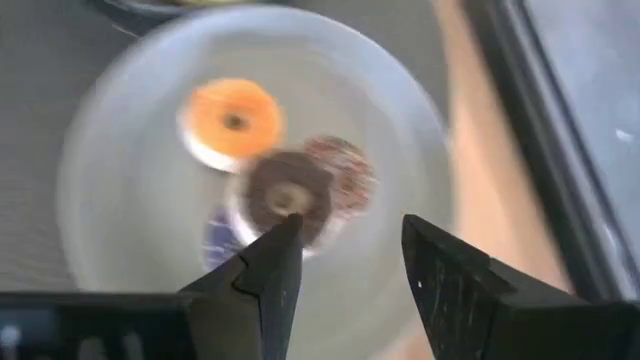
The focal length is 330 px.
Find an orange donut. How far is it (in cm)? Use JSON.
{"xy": [234, 118], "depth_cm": 15.8}
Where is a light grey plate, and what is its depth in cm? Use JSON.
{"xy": [141, 194], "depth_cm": 16.2}
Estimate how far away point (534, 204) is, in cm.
22.9
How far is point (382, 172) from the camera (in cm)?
19.6
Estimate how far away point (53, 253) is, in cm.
15.1
